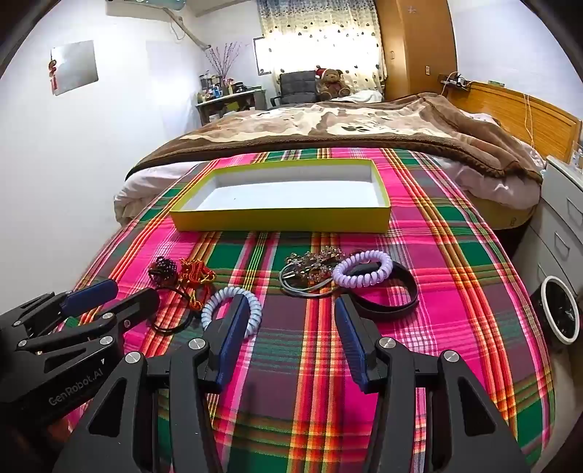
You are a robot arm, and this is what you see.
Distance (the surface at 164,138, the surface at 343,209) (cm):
210.5
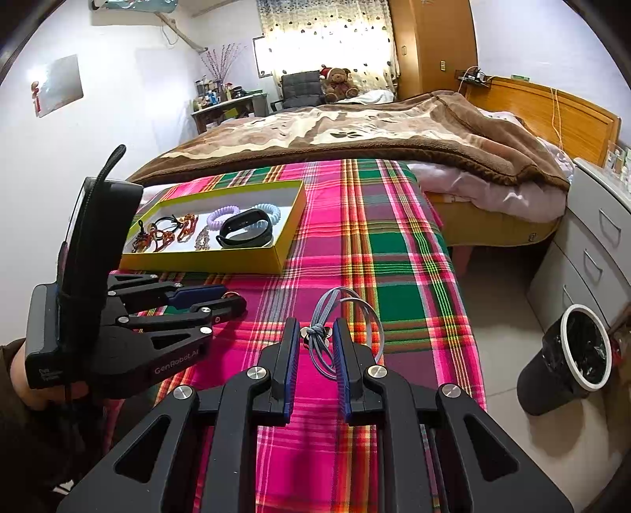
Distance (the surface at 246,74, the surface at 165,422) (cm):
302.8
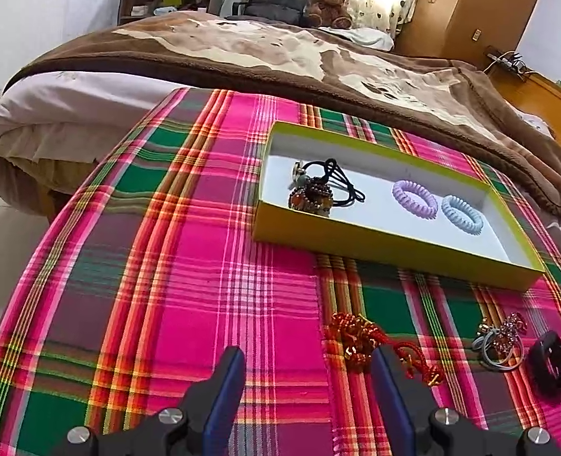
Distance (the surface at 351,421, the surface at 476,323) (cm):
14.0
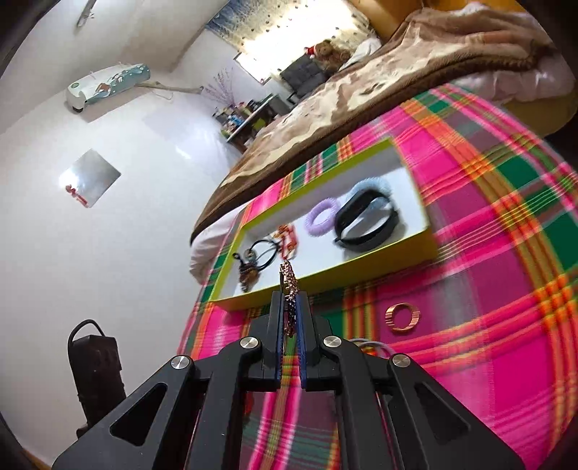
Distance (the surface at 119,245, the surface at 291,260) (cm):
143.8
